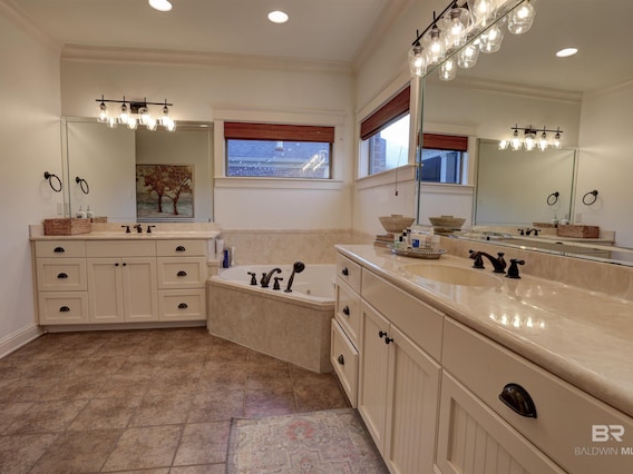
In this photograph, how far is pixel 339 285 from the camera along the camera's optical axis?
1.94 m

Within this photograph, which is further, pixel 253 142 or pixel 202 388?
pixel 253 142

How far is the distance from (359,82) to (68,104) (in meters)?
2.82

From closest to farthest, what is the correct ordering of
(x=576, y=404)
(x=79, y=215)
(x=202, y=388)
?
(x=576, y=404) < (x=202, y=388) < (x=79, y=215)

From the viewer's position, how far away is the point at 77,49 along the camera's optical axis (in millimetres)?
2939

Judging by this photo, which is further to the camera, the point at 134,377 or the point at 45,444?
the point at 134,377

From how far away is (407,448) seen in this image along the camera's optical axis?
1.08 m

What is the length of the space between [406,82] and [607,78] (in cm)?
136

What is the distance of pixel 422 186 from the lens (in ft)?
6.85

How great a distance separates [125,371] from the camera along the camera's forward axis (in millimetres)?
2129

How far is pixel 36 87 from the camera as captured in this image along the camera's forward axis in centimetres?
265

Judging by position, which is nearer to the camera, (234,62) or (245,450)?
(245,450)

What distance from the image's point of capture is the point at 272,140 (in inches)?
132

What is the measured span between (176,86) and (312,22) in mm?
1486

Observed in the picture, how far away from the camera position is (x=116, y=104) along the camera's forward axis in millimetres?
3084

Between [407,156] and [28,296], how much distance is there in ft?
10.5

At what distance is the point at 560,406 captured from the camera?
529 millimetres

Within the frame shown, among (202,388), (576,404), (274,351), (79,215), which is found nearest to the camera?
(576,404)

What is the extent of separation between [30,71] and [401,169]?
121 inches

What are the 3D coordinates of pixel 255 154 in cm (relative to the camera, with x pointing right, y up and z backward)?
(-65, 88, -341)

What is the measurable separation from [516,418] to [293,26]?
290 cm

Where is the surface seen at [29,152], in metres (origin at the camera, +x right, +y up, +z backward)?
(-2.34, 0.68, -2.57)

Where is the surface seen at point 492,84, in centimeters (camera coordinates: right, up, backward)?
(81, 71, -152)
